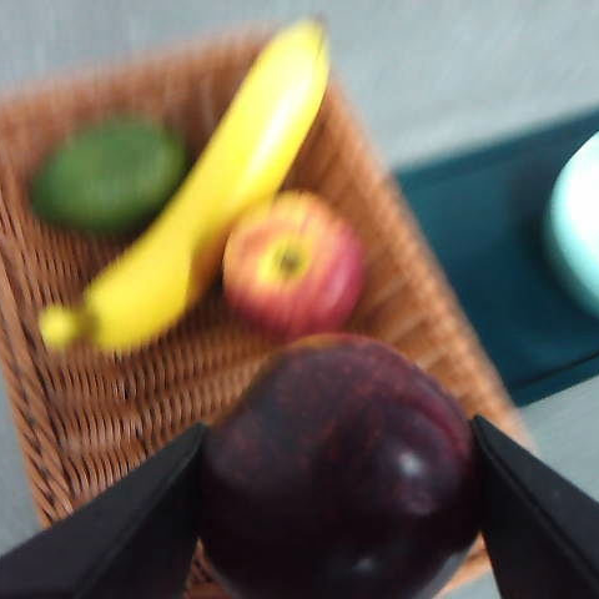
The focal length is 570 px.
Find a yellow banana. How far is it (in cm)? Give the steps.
Pixel: (202, 214)
Edge pixels: (91, 340), (327, 59)
Size in the image = sqrt((327 - 91)^2 + (340 - 59)^2) = 367 px
True size: about 18.2 cm
Depth = focal length * true size / size in the image = 570 * 18.2 / 367 = 28.3 cm
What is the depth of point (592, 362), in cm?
33.6
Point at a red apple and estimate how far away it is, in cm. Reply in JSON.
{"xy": [295, 262], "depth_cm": 26.2}
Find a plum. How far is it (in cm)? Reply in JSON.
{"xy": [338, 469], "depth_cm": 9.6}
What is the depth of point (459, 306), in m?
0.339
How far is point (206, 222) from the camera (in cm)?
28.7
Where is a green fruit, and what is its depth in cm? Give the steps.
Pixel: (107, 175)
Edge pixels: (80, 229), (138, 118)
Size in the image = sqrt((138 - 80)^2 + (229 - 118)^2) = 125 px
True size: about 6.6 cm
Depth = focal length * true size / size in the image = 570 * 6.6 / 125 = 30.1 cm
